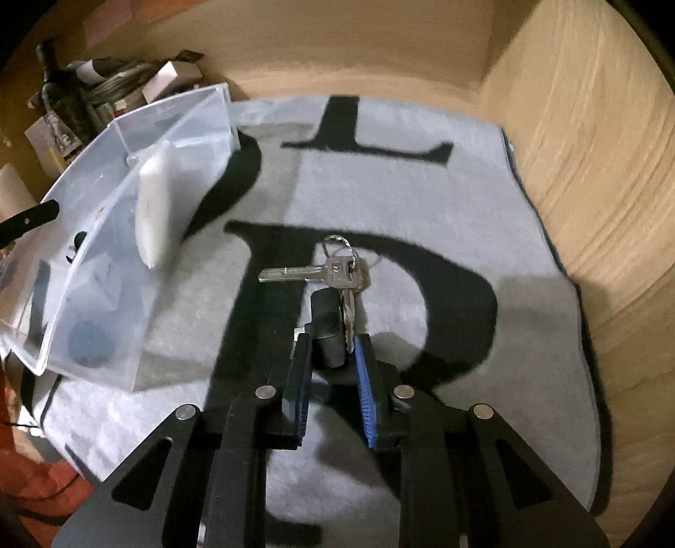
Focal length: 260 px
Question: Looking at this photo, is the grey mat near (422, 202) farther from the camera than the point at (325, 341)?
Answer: Yes

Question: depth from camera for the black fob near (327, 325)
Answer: 0.128m

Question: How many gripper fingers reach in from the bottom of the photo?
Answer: There are two gripper fingers.

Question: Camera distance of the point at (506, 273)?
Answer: 0.163m

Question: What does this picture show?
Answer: A black two-fingered gripper reaches towards a bunch of keys on a grey cloth with large black lettering, beside a clear plastic container and a curved wooden surface.

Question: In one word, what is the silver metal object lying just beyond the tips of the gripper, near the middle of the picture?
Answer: Key

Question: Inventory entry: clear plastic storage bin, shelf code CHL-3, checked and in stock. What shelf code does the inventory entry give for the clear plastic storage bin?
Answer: The shelf code is CHL-3.

